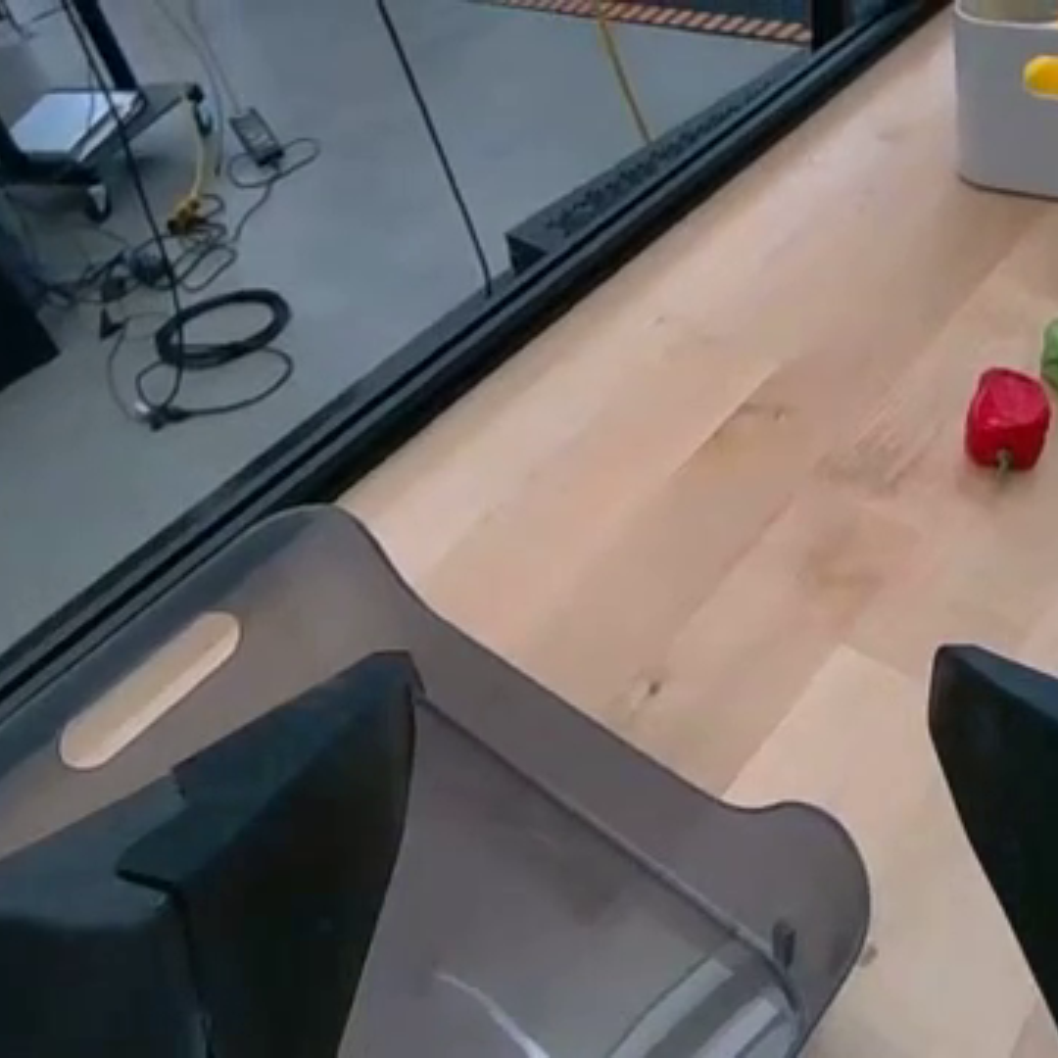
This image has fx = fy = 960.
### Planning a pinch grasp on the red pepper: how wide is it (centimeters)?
Roughly 2.8 cm.

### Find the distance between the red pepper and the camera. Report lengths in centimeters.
Roughly 33.8 cm.

